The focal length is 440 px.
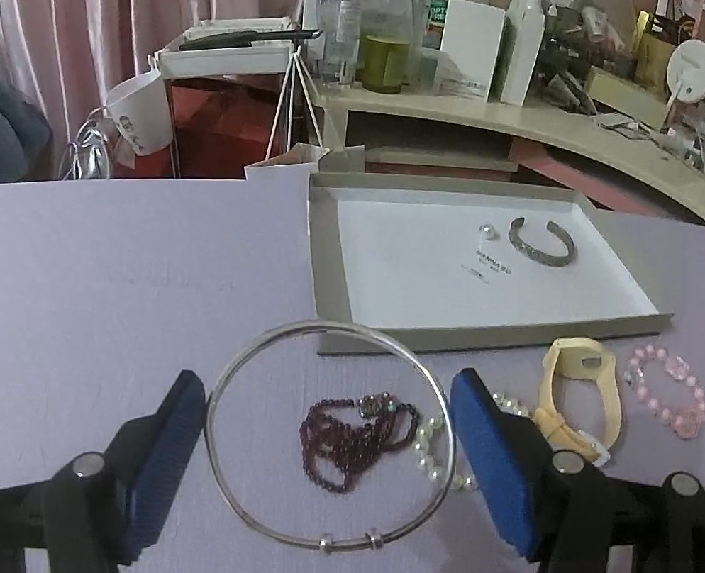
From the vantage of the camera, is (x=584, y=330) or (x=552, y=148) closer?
(x=584, y=330)

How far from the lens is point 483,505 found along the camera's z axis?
0.674ft

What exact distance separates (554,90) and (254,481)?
3.204 ft

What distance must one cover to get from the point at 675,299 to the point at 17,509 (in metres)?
0.492

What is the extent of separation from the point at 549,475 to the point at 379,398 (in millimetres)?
184

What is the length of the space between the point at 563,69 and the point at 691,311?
30.69 inches

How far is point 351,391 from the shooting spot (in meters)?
0.254

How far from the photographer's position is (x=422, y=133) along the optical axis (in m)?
0.787

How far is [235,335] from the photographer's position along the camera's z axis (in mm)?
276

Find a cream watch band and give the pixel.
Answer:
(579,387)

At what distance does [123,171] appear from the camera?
0.700 m

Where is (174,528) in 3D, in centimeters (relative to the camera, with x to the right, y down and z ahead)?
(-8.6, 12.1, 17.8)

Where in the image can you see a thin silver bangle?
[259,520]

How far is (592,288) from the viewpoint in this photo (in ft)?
1.145

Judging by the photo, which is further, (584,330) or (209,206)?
(209,206)

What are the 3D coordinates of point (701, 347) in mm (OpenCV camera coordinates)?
(326, 60, 306)

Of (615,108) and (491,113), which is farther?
(615,108)

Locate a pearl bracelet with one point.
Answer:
(423, 444)

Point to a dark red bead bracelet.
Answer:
(352, 441)

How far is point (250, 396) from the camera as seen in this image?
0.799ft

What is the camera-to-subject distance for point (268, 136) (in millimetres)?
673

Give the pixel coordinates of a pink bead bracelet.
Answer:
(669,387)
